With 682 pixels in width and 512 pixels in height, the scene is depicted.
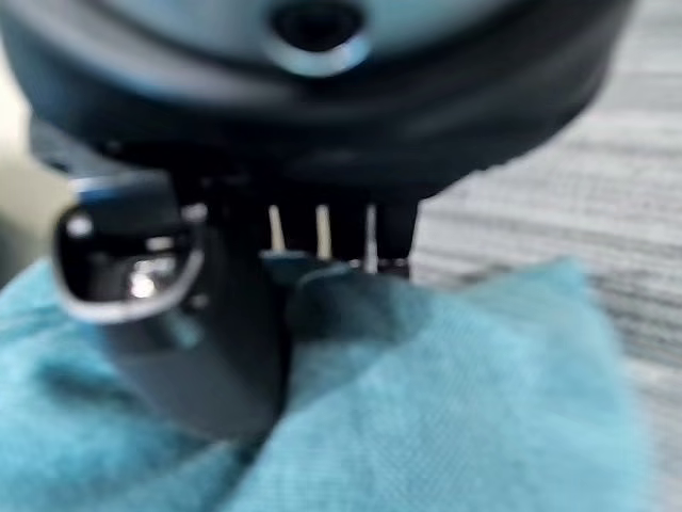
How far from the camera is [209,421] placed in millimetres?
77

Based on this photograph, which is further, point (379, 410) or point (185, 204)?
point (379, 410)

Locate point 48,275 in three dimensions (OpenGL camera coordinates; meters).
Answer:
(-0.103, -0.003, -0.113)

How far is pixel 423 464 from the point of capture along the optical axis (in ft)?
0.318

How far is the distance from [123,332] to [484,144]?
0.070m

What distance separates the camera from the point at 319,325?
10.8 cm

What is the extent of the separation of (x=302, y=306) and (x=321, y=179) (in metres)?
0.052

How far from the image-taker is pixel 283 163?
0.061m

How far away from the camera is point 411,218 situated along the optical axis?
0.349 feet

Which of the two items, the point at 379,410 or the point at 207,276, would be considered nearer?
the point at 207,276

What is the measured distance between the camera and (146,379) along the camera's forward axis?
0.063m

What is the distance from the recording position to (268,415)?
87 millimetres

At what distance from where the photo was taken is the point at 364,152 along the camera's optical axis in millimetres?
61

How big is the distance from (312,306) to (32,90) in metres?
0.083

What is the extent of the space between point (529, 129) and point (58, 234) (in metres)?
0.084

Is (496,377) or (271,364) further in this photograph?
(496,377)

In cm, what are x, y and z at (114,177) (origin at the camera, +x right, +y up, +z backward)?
(-3.3, 1.3, -4.7)
